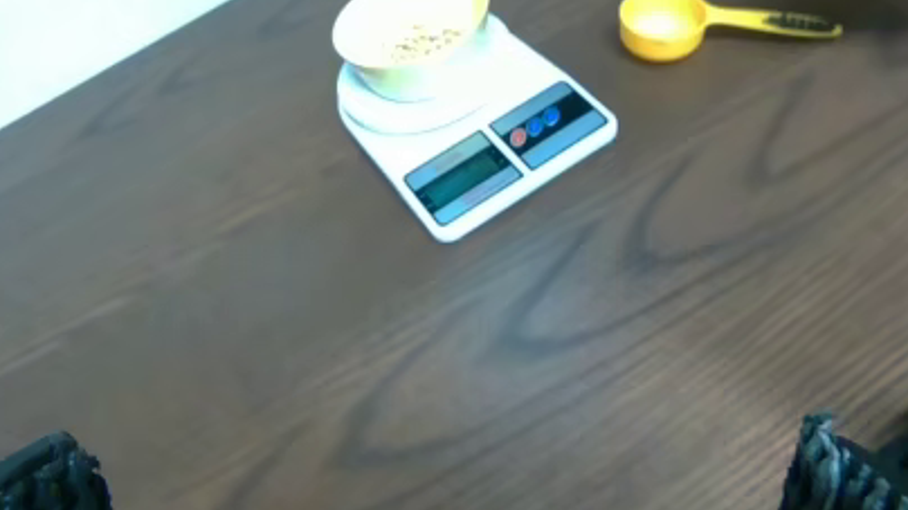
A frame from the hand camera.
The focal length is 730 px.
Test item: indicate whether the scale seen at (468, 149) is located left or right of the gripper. right
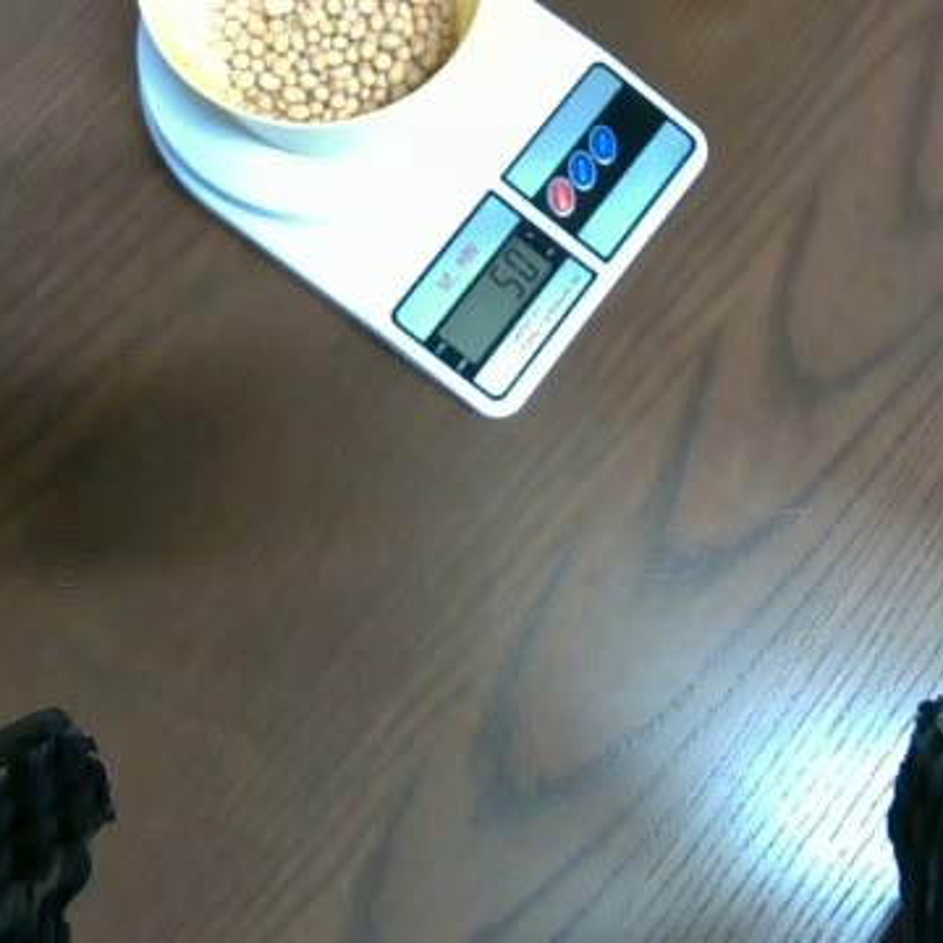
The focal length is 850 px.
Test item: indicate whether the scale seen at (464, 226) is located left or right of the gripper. left
